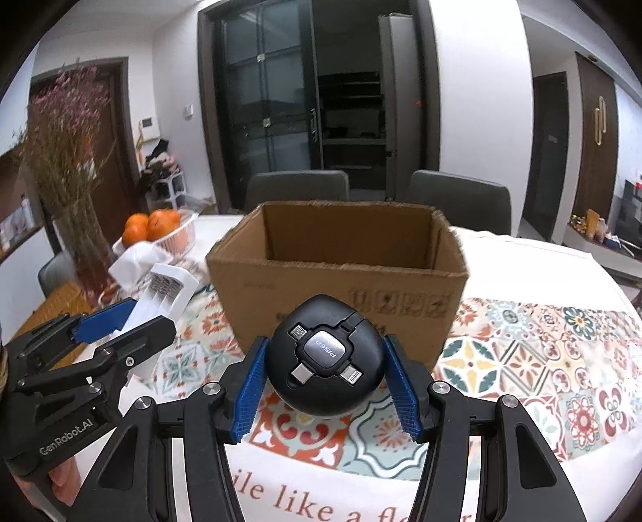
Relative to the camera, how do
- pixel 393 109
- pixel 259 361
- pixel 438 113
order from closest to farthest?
pixel 259 361 → pixel 438 113 → pixel 393 109

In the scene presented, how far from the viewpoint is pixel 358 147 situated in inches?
116.52

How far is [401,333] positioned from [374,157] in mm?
3256

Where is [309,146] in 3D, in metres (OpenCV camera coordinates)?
(-0.095, -0.830, 1.422)

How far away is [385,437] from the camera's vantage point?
201 millimetres

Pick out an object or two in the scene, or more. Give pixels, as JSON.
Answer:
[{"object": "round black cable reel", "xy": [325, 361]}]

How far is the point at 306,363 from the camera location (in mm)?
96

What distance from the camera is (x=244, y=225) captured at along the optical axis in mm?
279

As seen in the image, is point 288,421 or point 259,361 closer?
point 259,361

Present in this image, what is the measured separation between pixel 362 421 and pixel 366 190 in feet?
10.91

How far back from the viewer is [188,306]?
0.39 metres

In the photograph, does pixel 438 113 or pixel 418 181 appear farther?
pixel 438 113

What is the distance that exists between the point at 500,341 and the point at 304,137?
154.5 centimetres

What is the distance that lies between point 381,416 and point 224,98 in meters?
1.97

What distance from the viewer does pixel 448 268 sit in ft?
0.71

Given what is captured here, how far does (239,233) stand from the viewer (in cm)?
26.7

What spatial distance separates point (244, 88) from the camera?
1279 millimetres

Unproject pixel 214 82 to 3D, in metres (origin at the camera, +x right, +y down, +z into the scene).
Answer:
(-0.805, -1.410, 1.248)
